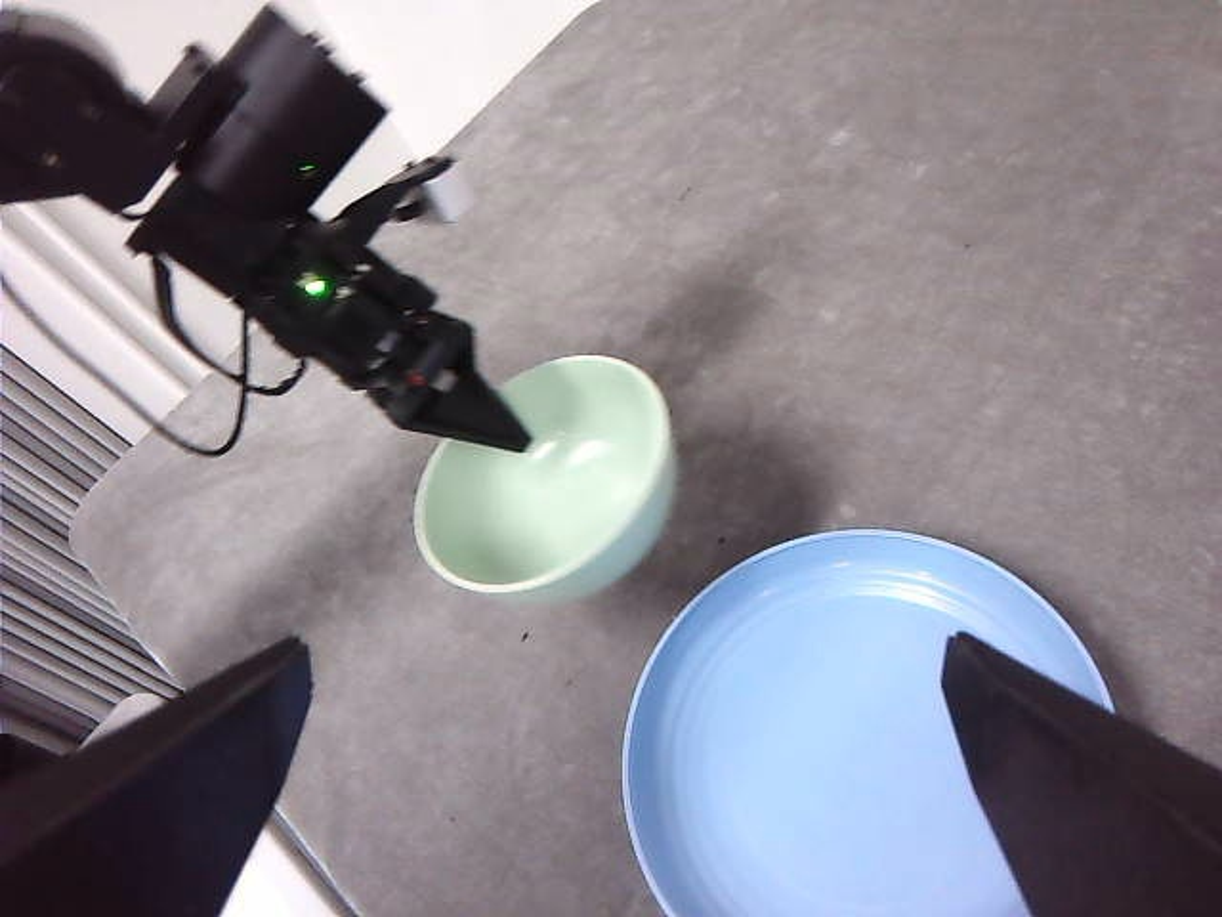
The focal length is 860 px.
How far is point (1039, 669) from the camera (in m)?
0.356
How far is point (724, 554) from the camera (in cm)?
45.9
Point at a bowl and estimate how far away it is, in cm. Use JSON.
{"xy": [556, 488], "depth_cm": 45.3}
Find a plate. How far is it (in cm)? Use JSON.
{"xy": [860, 726], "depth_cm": 37.6}
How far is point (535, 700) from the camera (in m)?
0.452
